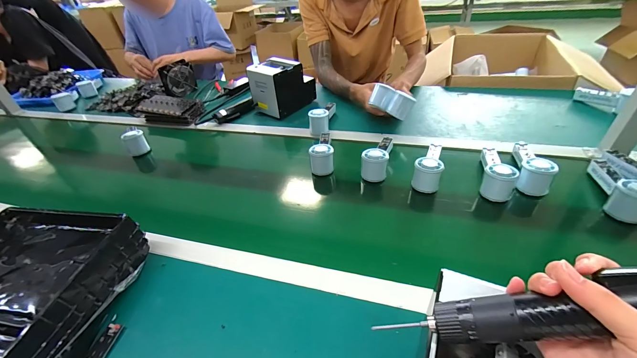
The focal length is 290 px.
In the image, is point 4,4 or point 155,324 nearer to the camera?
point 155,324

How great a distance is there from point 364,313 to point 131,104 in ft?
3.703

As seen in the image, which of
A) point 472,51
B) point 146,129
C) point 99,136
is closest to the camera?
point 146,129

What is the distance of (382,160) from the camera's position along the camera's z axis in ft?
2.056

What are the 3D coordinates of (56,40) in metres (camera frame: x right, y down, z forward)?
(-1.362, -0.721, 1.488)

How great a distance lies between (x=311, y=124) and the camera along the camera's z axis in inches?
32.09

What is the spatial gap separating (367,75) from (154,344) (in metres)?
1.098

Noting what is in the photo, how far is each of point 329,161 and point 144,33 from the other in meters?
1.238

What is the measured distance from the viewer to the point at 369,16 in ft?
3.301

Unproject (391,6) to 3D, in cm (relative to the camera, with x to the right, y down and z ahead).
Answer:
(25.1, -59.4, 98.7)

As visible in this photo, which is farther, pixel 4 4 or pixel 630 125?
pixel 4 4

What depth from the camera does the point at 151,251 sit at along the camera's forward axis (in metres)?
0.533

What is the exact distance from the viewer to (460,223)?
2.006ft

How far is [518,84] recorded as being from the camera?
0.958m

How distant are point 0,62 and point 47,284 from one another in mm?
1581

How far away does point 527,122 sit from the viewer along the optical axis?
2.529 feet

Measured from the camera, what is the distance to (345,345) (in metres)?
0.389

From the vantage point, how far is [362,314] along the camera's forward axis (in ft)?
1.380

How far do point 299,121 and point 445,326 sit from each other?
735 millimetres

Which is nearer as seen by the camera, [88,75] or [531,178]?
[531,178]

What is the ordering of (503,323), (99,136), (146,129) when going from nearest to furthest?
(503,323), (146,129), (99,136)

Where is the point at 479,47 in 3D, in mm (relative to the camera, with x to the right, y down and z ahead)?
(823, -674, 1466)

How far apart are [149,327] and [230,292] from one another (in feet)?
0.410
